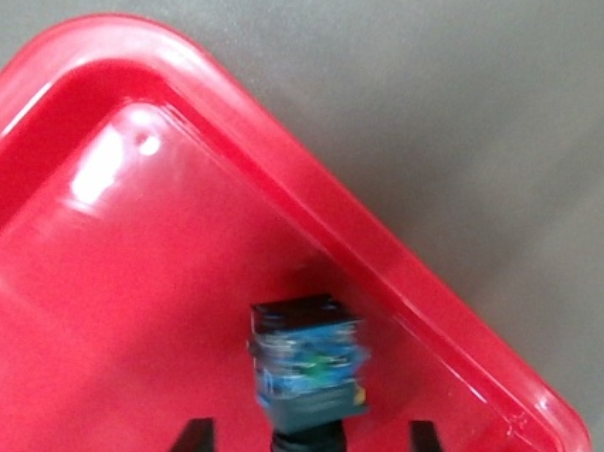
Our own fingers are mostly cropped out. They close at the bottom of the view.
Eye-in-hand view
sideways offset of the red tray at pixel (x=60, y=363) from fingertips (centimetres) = 9.8 left
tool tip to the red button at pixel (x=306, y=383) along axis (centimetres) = 1.1
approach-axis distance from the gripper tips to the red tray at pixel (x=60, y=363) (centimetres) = 4.3
